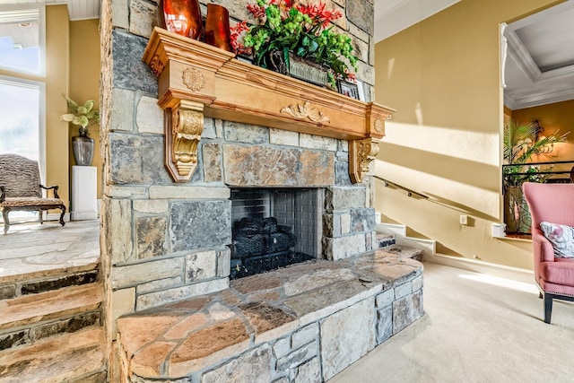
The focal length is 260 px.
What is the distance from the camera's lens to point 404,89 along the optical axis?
13.0 ft

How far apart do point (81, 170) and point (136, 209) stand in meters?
3.99

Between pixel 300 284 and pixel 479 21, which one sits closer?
pixel 300 284

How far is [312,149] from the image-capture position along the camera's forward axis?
1.99 metres

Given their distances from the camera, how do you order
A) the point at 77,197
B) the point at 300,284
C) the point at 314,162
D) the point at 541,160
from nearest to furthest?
the point at 300,284, the point at 314,162, the point at 77,197, the point at 541,160

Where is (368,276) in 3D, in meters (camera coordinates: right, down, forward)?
(0.55, 0.58, 1.78)

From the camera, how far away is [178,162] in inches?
50.8

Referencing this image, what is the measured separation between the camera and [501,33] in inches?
121

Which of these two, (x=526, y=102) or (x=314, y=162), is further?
(x=526, y=102)

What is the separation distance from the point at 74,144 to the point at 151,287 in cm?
422

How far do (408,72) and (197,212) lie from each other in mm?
3888

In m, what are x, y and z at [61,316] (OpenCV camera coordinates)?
(-1.24, 0.69, 1.44)

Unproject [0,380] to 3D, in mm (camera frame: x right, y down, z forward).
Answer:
(-1283, 847, 1170)

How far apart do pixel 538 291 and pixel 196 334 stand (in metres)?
3.25

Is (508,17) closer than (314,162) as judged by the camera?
No

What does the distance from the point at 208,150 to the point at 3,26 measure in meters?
5.29

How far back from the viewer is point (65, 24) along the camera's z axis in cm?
426

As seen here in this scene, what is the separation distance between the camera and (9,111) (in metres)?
3.96

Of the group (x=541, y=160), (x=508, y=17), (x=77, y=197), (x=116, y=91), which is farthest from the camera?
(x=541, y=160)

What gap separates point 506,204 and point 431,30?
102 inches

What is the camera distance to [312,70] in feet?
5.79

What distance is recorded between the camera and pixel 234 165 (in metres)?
1.55

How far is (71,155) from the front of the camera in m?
4.40
